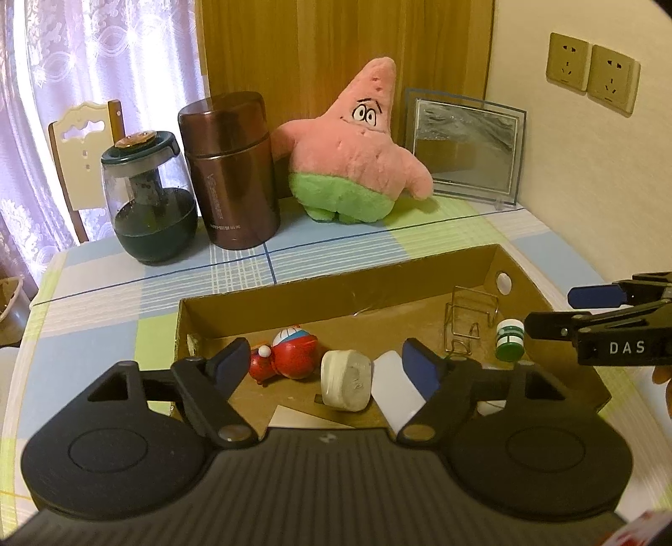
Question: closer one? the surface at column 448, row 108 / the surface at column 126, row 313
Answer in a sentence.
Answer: Of the two, the surface at column 448, row 108 and the surface at column 126, row 313, the one nearest the camera is the surface at column 126, row 313.

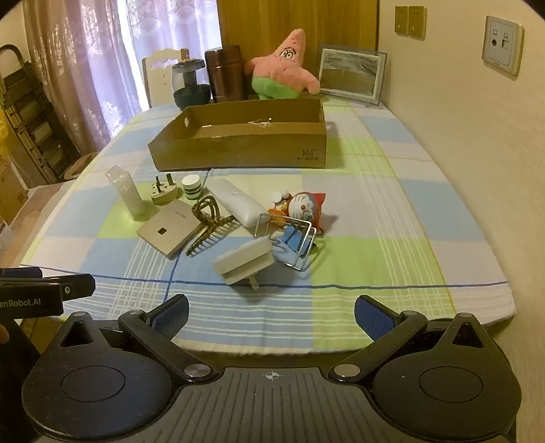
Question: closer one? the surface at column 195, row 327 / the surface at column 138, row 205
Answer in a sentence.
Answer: Of the two, the surface at column 195, row 327 and the surface at column 138, row 205, the one nearest the camera is the surface at column 195, row 327.

